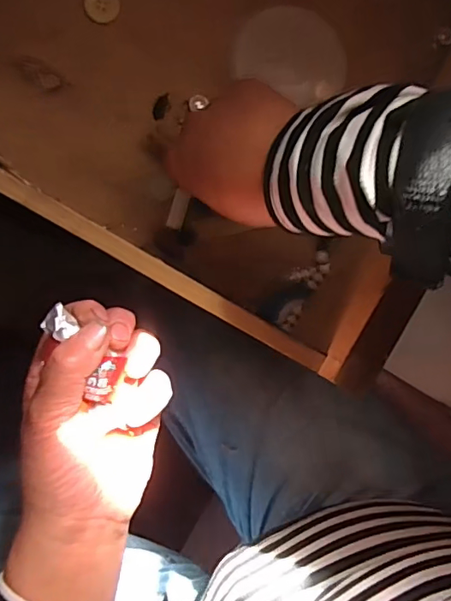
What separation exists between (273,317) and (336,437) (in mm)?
109

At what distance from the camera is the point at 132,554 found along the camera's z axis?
0.462 metres

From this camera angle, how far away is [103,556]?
257 millimetres

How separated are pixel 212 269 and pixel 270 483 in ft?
0.597

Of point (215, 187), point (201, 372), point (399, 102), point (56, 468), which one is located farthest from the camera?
point (201, 372)

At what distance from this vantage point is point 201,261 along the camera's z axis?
0.382 meters

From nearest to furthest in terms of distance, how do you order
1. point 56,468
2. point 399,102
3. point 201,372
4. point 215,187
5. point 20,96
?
point 399,102 < point 56,468 < point 215,187 < point 20,96 < point 201,372

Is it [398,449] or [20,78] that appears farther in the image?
[398,449]

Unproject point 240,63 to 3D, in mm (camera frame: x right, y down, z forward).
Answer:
(11, -179, 372)

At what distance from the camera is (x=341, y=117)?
0.218 metres

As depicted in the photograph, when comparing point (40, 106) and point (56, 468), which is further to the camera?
point (40, 106)

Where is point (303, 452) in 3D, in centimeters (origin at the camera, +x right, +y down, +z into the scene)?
(6.2, 12.2, 39.5)

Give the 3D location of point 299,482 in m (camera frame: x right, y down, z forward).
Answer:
(0.059, 0.145, 0.393)

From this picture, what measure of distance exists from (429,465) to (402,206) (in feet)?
0.937

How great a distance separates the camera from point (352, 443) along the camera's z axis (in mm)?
390

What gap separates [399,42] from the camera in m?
0.406

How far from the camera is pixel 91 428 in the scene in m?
0.255

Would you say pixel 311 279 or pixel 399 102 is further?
pixel 311 279

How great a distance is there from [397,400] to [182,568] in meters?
0.253

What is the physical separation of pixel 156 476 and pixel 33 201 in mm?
491

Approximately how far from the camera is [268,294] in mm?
393

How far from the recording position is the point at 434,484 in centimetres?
38.3

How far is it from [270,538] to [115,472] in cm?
14.0
